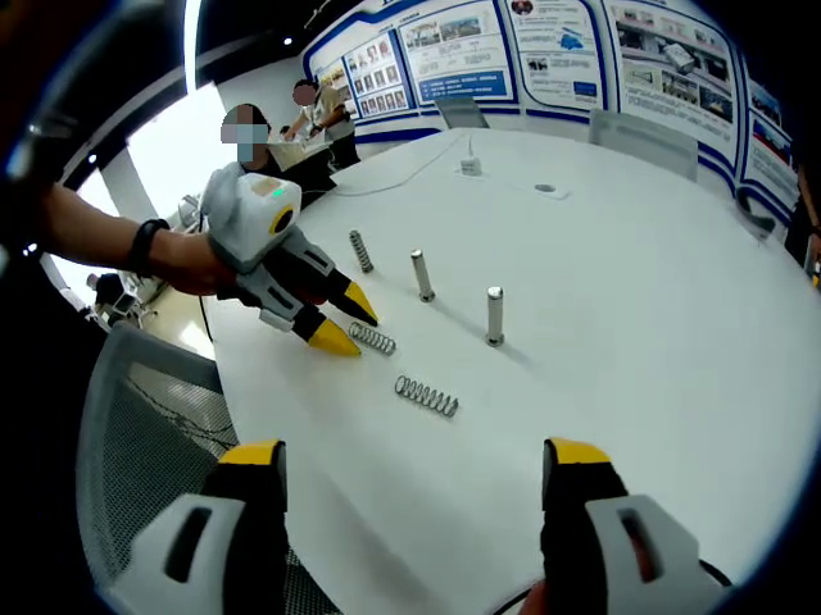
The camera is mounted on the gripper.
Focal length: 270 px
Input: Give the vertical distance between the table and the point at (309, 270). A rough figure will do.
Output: About 0.07 m
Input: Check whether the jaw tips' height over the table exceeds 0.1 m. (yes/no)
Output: No
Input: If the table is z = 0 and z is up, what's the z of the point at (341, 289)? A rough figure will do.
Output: About 0.05 m
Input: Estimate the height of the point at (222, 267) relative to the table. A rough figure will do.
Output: About 0.12 m
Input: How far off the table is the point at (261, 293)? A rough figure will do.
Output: About 0.09 m
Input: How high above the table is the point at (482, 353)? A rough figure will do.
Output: About 0.00 m
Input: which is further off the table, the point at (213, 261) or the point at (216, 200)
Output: The point at (216, 200)
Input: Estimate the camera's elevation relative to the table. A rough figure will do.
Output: About 0.19 m
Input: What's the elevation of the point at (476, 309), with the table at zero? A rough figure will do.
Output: About 0.00 m
